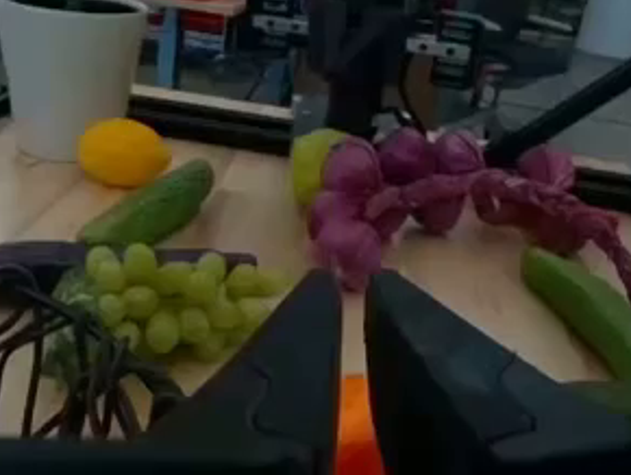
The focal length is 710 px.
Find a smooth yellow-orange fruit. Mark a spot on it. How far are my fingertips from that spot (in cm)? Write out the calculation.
Where the fingertips would meet: pixel (363, 308), depth ≈ 11.0 cm
Smooth yellow-orange fruit: pixel (122, 149), depth ≈ 59.0 cm
Ahead = object depth - fingertip depth = 59.0 - 11.0 = 48.0 cm
Right of the fingertips ≈ -15.7 cm
Down from the fingertips ≈ -4.9 cm
Distance = √(ahead² + right² + down²) = √(48.0² + (-15.7)² + (-4.9)²) = 50.7 cm
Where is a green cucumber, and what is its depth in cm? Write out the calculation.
Position in the image: (159, 208)
Opposite edges: (138, 191), (165, 236)
Size in the image = √((165 - 138)² + (236 - 191)²) = 52 px
Physical size ≈ 3.9 cm
Distance = focal length × physical size / size in the image = 710 × 3.9 / 52 = 53.2 cm
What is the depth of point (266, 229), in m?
0.57
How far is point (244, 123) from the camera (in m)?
0.79
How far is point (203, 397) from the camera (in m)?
0.07
